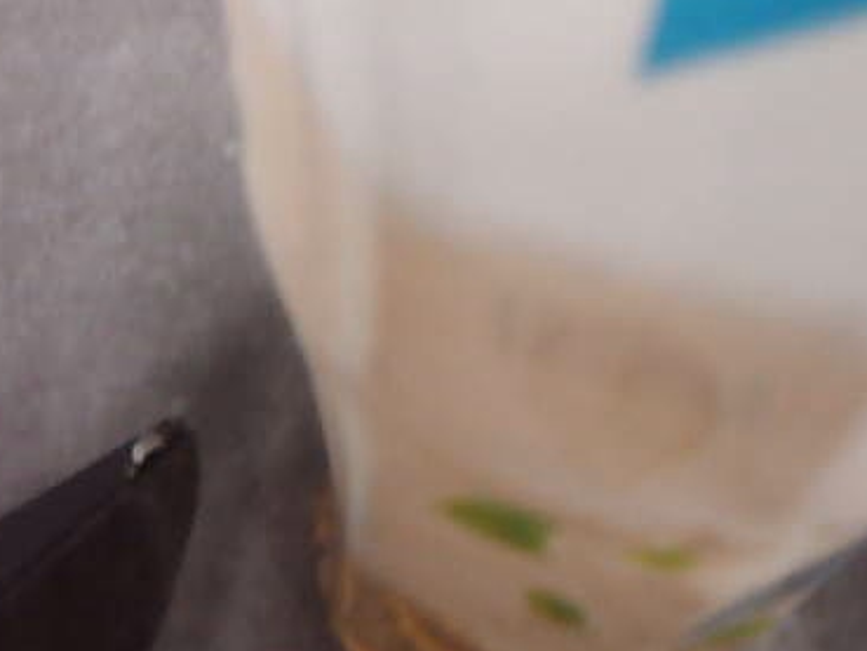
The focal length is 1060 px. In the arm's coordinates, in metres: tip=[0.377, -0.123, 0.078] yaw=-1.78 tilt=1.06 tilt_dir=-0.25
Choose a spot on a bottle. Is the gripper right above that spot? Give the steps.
Bottle: pixel (553, 92)
Going straight down, the gripper lands at: (527, 605)
Offset right in the image ≈ -0.006 m, after correcting for the viewing angle (in raw pixels, the point is right of the landing spot)
Offset up in the image ≈ -0.020 m, after correcting for the viewing angle (in raw pixels, the point is above the landing spot)
Image right, in the arm's axes = (cos(yaw), sin(yaw)) = (cos(-1.78), sin(-1.78)) = (-0.208, -0.978)
Image up, in the arm's axes = (-sin(yaw), cos(yaw)) = (0.978, -0.208)
Move = offset right × image right + offset up × image up = -0.006 × (-0.208, -0.978) + (-0.020) × (0.978, -0.208) = (-0.018, 0.010) m
New position = tip + move = (0.377, -0.123) + (-0.018, 0.010) = (0.359, -0.113) m
Distance to move = √((-0.018)² + 0.010²) = 0.021 m
Lined up (within 0.02 m)? 0.021 ≥ 0.02, so no
